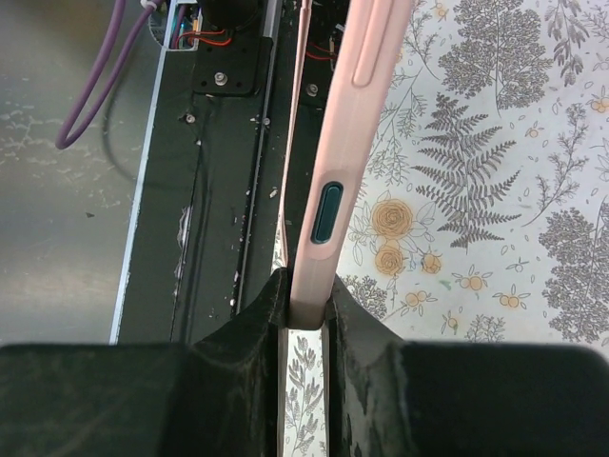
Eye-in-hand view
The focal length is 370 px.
the point at x=161, y=313 depth from viewpoint = 15.1 inches
the point at x=381, y=152 distance from the point at x=161, y=313 = 11.0 inches
the point at x=38, y=288 depth value = 16.0 inches
distance from the point at x=181, y=288 to the point at x=38, y=288 = 6.6 inches
viewer distance to the point at x=181, y=288 = 15.2 inches
